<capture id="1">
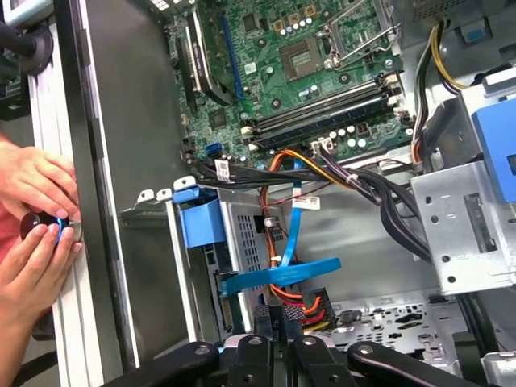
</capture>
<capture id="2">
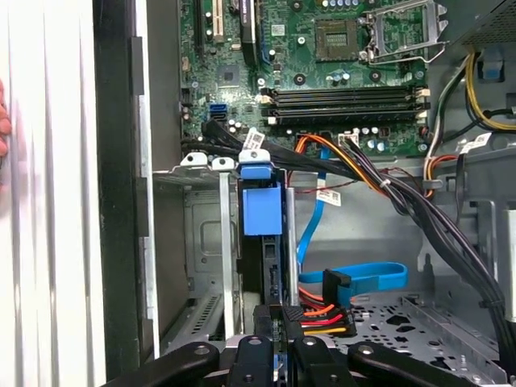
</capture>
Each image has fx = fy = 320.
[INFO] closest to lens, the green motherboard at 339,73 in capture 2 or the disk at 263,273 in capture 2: disk
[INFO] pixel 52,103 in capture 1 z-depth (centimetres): 51.2
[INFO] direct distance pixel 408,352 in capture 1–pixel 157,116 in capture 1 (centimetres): 31.1
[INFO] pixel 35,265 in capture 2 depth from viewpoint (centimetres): 34.9
